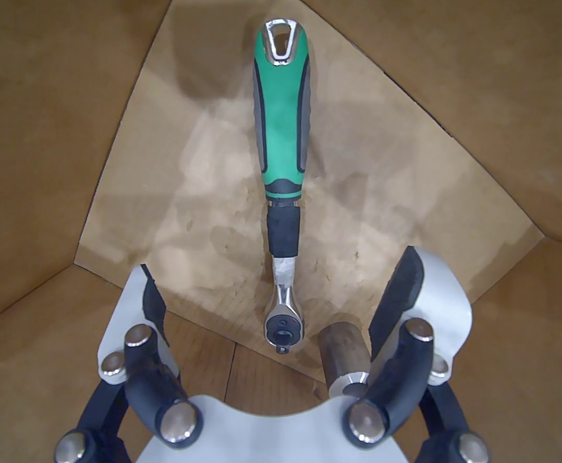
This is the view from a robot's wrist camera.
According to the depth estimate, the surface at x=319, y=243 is 18.7 cm from the camera.
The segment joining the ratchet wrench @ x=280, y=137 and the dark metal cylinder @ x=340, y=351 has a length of 15.7 cm.
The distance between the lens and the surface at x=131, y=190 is 17.0 cm.
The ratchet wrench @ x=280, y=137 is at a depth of 13.7 cm.
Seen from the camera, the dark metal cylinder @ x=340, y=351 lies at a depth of 18.6 cm.
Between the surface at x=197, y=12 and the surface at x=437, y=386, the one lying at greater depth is the surface at x=197, y=12.
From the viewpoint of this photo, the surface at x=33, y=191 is 12.0 cm away.
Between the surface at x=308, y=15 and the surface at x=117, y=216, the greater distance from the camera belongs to the surface at x=117, y=216.
